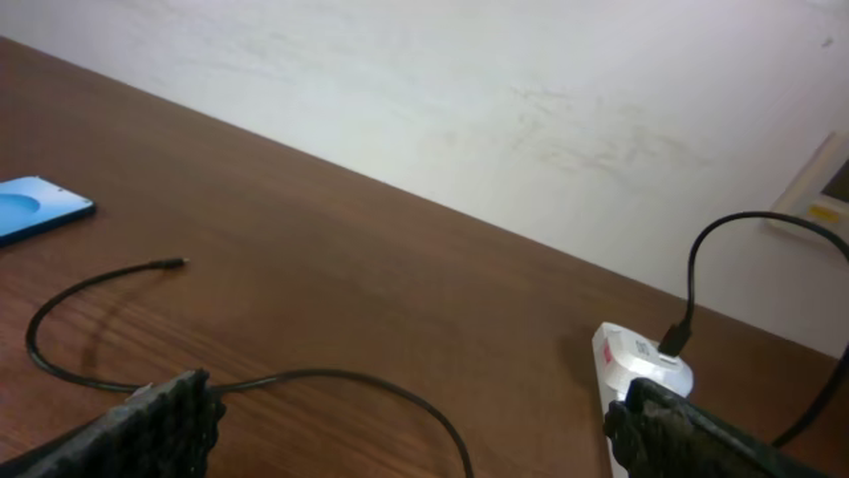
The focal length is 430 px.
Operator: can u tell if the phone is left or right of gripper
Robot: Easy: left.
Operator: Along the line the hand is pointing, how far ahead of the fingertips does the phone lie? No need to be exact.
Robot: That'd be 10 inches.
